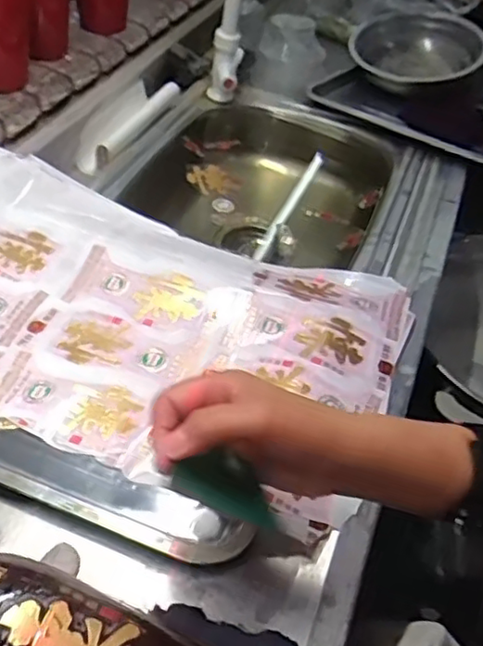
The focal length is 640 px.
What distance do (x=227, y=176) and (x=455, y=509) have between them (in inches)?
22.30

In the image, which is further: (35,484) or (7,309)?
(7,309)

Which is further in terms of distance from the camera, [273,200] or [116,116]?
[273,200]

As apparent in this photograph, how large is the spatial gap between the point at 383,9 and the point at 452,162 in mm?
413

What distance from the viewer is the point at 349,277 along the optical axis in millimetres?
685

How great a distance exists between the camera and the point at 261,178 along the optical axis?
95.4cm

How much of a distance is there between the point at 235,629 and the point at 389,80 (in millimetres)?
888

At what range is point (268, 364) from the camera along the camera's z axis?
22.30 inches

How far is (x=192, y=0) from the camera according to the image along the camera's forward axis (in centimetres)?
124.2

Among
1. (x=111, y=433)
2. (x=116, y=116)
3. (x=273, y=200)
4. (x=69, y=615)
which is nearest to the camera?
(x=69, y=615)

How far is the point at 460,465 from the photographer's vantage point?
383 millimetres

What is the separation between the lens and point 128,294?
2.035 ft

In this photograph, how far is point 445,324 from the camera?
0.883 metres

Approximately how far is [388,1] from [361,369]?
0.816 metres

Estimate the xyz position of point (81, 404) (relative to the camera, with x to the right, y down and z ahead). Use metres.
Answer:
(-0.134, 0.068, 0.526)

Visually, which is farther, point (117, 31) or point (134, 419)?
point (117, 31)

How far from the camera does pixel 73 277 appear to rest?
0.634 m

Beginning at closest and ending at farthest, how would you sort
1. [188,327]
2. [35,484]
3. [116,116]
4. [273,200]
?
1. [35,484]
2. [188,327]
3. [116,116]
4. [273,200]

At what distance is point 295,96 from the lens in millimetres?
1035

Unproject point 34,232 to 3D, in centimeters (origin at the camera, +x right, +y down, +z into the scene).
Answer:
(-21.6, -9.3, 66.5)

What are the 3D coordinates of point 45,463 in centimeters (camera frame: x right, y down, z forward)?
(-15.2, 10.9, 48.3)

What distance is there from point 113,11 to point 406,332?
0.756m

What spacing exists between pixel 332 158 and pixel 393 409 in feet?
1.763
